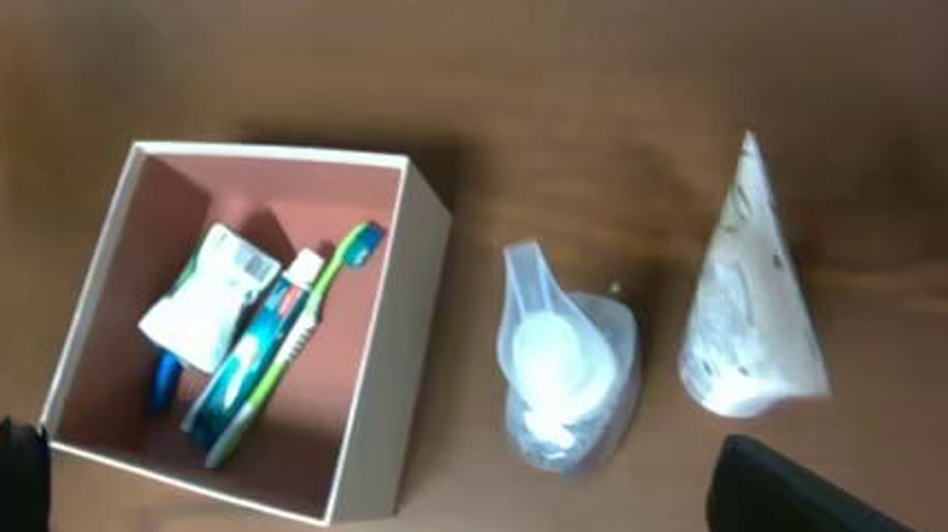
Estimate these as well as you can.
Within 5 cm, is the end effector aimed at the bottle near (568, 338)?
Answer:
No.
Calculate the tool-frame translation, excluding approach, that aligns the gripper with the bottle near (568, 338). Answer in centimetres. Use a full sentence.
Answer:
The sideways and vertical offset from the gripper's axis to the bottle near (568, 338) is 7.2 cm right and 8.1 cm down.
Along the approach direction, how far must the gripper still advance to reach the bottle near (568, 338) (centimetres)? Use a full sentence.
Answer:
In the gripper's forward direction, the gap from the tips to the bottle near (568, 338) measures 15.9 cm.
